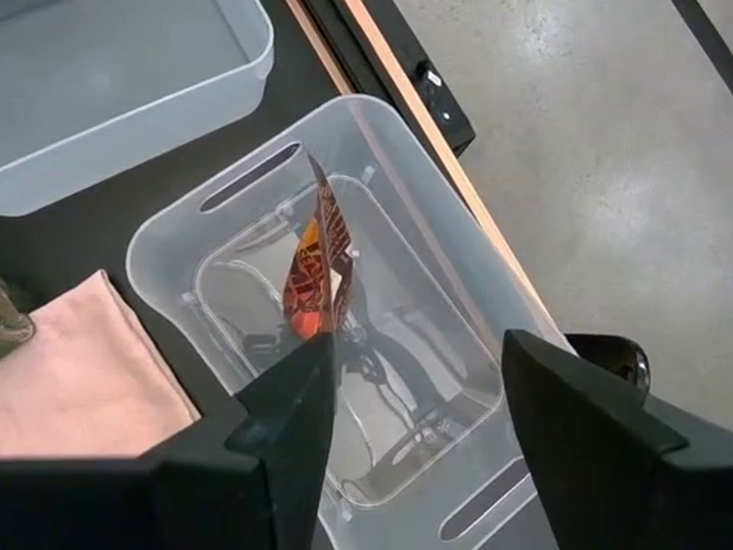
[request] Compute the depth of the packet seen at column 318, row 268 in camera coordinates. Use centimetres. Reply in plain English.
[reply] I'd say 22.3 cm.
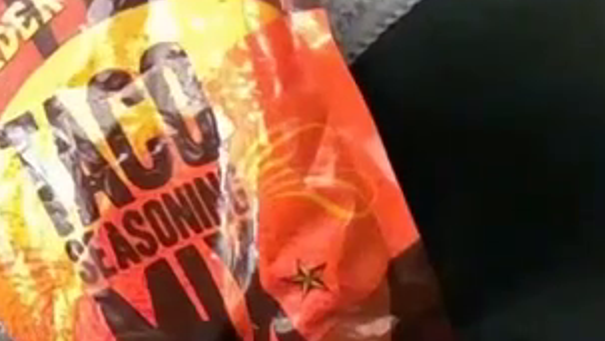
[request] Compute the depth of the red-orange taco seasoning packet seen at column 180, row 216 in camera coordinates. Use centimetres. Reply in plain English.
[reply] I'd say 9.9 cm.
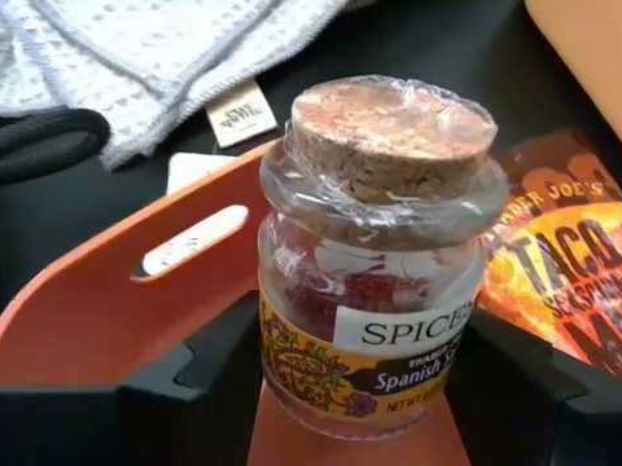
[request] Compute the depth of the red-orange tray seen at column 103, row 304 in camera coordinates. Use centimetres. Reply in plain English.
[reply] I'd say 11.2 cm.
